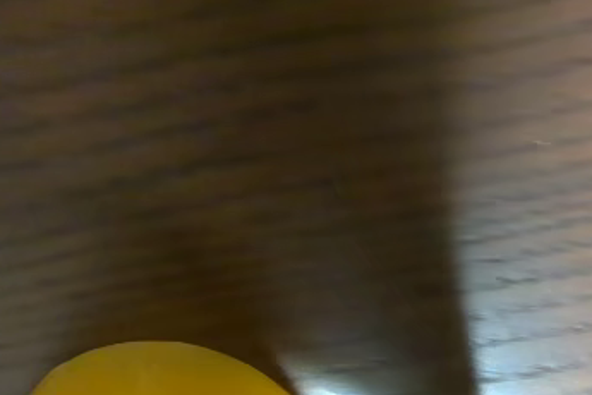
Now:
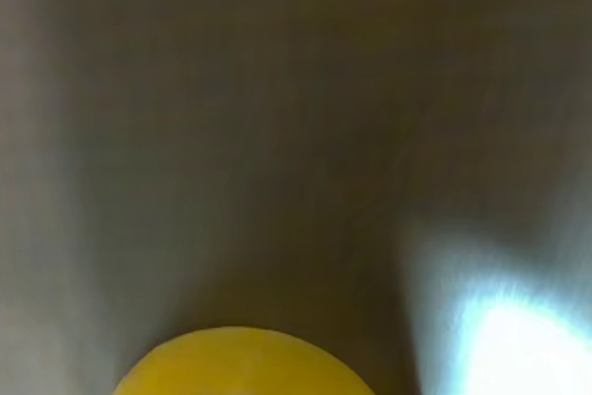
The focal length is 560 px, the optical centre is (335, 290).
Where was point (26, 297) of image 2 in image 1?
out of view
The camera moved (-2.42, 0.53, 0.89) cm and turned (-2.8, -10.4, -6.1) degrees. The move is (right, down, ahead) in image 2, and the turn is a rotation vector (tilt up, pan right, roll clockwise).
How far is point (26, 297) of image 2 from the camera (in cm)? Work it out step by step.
Match in image 1: out of view, so can't triangulate
Estimated depth: about 8.8 cm
